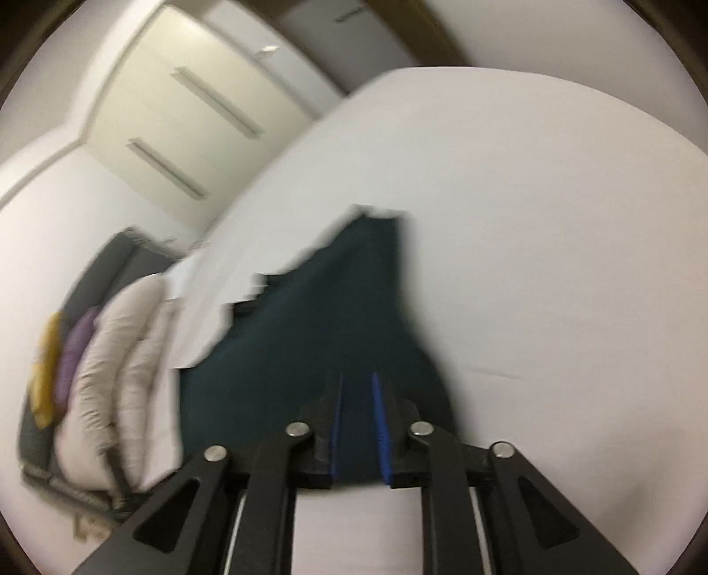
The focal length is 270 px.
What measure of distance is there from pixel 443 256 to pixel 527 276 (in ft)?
0.23

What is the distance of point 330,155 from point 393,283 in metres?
0.52

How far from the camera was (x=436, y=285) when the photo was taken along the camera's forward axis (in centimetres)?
19.3

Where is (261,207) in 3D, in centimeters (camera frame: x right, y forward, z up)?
(-28.1, 76.0, 29.9)

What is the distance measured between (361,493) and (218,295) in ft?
1.82

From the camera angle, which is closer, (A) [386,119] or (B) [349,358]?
(B) [349,358]

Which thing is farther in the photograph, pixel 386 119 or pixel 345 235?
pixel 386 119

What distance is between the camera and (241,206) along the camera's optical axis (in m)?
1.11

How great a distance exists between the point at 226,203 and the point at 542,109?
2.62m

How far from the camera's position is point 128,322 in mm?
715

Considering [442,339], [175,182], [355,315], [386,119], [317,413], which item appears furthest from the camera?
[175,182]

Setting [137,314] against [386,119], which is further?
[137,314]

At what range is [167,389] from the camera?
565 millimetres

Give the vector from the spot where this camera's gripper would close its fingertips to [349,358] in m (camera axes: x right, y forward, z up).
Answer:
(-0.004, 0.069, -0.003)

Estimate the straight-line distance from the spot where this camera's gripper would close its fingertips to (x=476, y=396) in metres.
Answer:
0.07

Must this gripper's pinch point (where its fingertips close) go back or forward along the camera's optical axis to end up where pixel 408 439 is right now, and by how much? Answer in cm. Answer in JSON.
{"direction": "back", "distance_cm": 5.4}

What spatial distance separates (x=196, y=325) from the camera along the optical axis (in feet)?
1.98

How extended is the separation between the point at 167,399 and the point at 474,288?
0.71 metres

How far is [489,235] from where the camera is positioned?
7.08 inches

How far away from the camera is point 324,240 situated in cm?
34.5

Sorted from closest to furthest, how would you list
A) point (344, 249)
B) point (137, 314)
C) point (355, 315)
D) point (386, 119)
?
1. point (355, 315)
2. point (344, 249)
3. point (386, 119)
4. point (137, 314)

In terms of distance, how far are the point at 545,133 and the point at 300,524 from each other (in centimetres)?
40.5

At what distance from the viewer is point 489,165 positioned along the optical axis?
214mm

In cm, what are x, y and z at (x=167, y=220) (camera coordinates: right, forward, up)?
(-181.6, 208.9, 82.6)

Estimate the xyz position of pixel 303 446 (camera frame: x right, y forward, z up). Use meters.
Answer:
(-0.015, 0.073, -0.043)

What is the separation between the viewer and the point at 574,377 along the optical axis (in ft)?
0.33

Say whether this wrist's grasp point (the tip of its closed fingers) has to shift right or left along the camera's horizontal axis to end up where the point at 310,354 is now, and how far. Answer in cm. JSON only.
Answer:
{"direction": "left", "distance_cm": 3.7}
